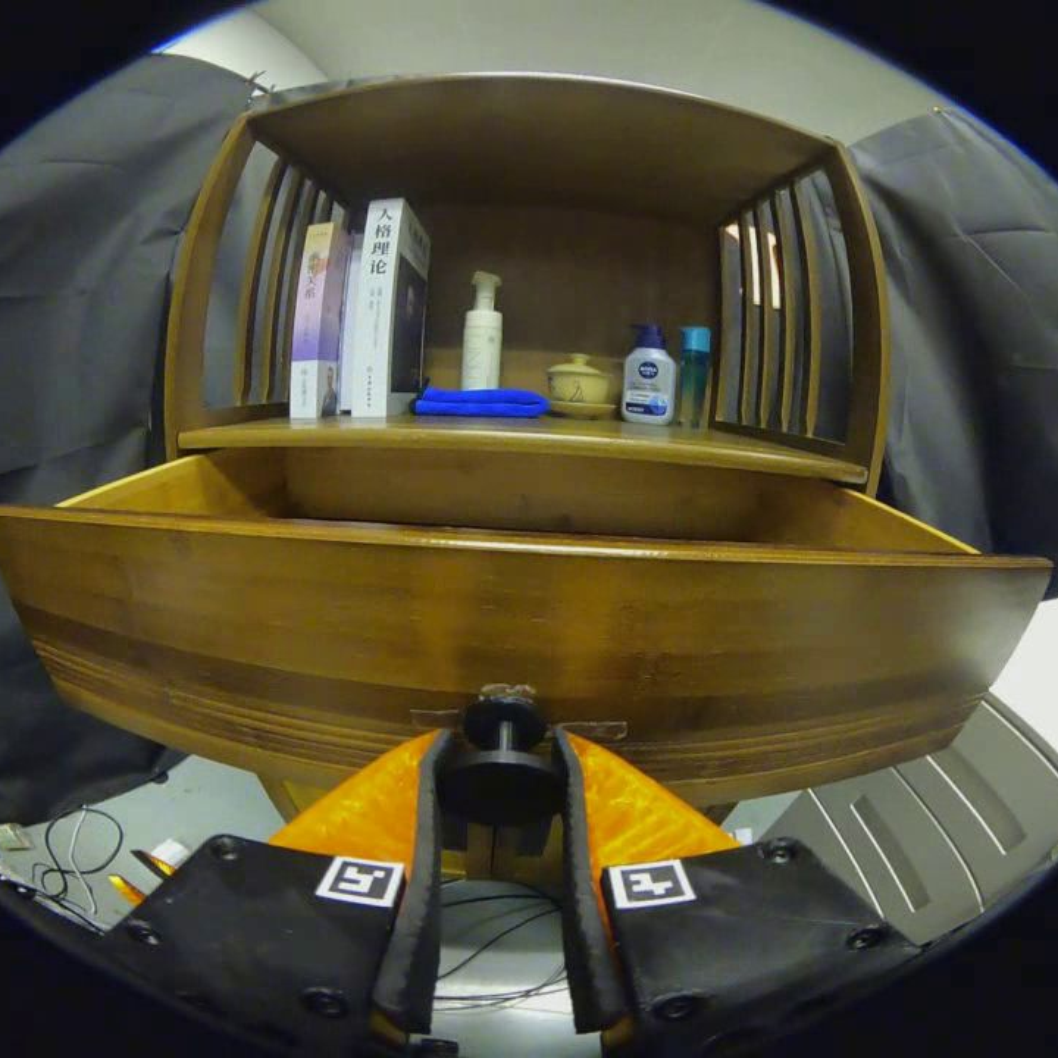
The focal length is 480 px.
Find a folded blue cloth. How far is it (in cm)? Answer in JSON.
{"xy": [481, 400], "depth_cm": 46.1}
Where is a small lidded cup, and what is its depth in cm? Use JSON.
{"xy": [581, 384], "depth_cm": 49.5}
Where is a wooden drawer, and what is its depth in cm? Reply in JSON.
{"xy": [504, 619], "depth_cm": 13.5}
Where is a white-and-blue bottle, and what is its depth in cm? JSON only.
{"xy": [648, 379], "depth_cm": 51.0}
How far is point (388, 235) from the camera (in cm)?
35.4
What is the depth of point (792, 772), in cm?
15.8
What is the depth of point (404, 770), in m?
0.109
